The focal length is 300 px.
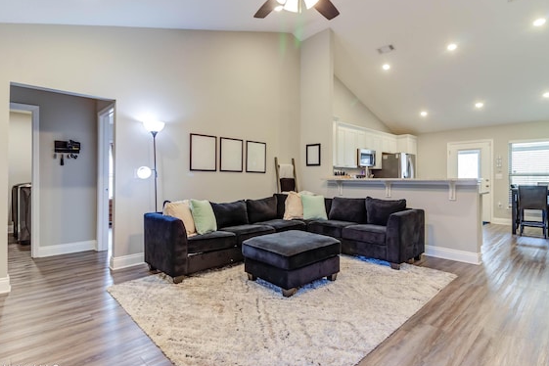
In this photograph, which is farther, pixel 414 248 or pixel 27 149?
pixel 27 149

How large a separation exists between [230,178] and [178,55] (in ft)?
6.48

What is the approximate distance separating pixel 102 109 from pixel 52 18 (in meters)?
1.64

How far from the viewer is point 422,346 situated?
6.65ft

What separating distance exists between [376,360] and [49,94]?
206 inches

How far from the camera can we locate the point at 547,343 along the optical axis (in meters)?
2.02

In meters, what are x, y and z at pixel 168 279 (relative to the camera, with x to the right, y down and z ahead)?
(-1.16, 1.06, 3.41)

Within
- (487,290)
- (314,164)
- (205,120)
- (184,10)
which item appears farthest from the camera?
(314,164)

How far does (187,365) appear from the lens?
6.15 feet

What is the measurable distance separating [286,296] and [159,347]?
1.18 m

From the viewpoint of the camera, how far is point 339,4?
15.2ft

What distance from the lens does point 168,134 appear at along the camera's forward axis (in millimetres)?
4313

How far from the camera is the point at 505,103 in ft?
20.4

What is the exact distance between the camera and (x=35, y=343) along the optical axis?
2.17 meters

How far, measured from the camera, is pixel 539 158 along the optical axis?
6.76 m

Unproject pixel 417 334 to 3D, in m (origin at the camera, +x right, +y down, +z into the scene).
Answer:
(1.05, 1.11, 2.19)

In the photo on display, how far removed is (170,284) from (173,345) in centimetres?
124

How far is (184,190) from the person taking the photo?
4.51 metres

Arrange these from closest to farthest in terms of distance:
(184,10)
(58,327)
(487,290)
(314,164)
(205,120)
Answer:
(58,327) < (487,290) < (184,10) < (205,120) < (314,164)

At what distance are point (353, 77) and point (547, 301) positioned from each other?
17.5 ft

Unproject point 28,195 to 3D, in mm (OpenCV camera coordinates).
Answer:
(-3922, 194, 5039)

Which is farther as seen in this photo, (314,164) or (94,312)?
(314,164)

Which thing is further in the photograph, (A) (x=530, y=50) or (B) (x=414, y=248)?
(A) (x=530, y=50)
